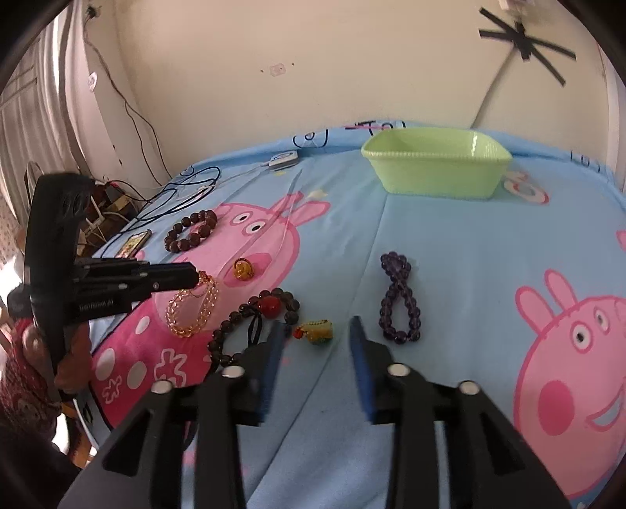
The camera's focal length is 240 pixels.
Question: The surface at (382, 313) or the surface at (434, 362): which one is farther away from the camera?
Answer: The surface at (382, 313).

Question: Ranking the surface at (286, 446) and the surface at (443, 300) by distance from the camera, which comes out farther?
Answer: The surface at (443, 300).

Question: How much distance separates the camera from the surface at (326, 90)?
Answer: About 39.0 cm.

Question: I need to know: is the surface at (339, 365) over 30 cm from the camera?
Answer: No.

